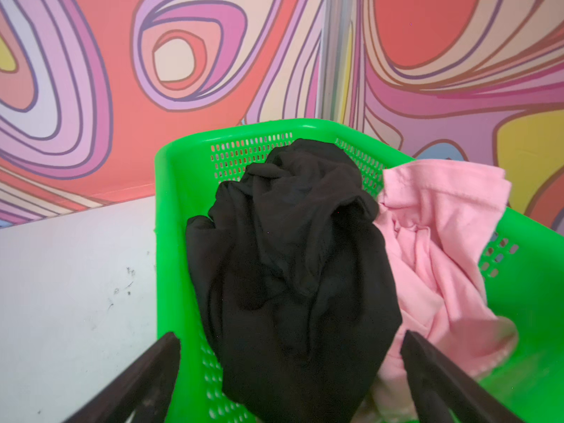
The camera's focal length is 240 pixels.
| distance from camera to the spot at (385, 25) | 12.6 in. |
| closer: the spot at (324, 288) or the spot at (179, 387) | The spot at (179, 387). |
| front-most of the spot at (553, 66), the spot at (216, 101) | The spot at (553, 66). |
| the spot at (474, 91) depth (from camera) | 9.5 in. |
